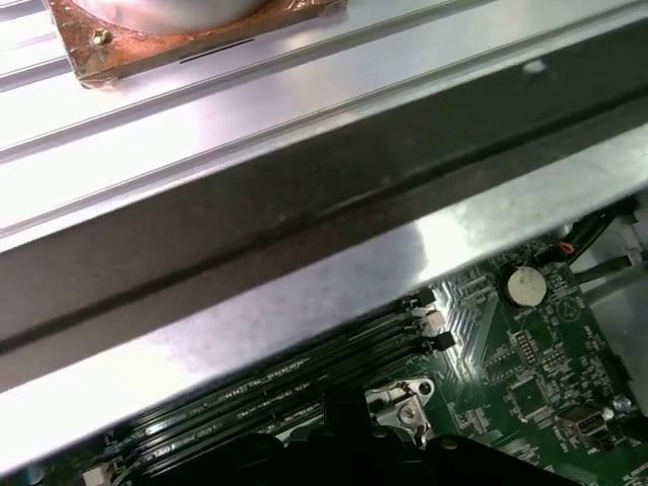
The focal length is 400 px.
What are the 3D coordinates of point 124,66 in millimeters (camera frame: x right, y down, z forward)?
(-104, -95, 209)

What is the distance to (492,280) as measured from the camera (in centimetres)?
19.8

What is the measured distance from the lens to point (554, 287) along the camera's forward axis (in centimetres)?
20.1

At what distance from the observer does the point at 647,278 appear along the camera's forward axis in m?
0.22

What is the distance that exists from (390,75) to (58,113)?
180 millimetres

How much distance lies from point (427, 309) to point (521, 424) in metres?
0.07

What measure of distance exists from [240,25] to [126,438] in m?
0.21

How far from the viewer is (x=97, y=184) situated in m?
0.20

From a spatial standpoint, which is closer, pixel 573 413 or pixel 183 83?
pixel 573 413

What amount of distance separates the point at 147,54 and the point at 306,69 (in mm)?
85

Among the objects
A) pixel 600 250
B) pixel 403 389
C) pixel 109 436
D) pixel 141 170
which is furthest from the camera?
pixel 600 250

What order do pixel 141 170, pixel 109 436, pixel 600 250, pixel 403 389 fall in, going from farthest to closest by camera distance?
pixel 600 250, pixel 141 170, pixel 403 389, pixel 109 436

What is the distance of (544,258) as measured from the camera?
0.20 m

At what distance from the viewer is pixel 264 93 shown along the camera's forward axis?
0.725 ft

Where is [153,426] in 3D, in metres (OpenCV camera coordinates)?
(-0.072, 0.076, 0.169)

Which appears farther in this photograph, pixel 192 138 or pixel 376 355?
pixel 192 138

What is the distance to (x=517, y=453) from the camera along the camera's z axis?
0.18 meters

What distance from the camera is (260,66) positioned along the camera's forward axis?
22.6cm

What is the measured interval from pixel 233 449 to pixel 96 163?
6.56 inches

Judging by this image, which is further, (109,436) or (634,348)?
(634,348)

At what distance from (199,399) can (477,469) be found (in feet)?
0.39

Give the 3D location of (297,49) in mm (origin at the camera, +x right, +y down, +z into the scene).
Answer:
(-14, -114, 231)

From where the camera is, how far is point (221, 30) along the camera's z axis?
0.22 m
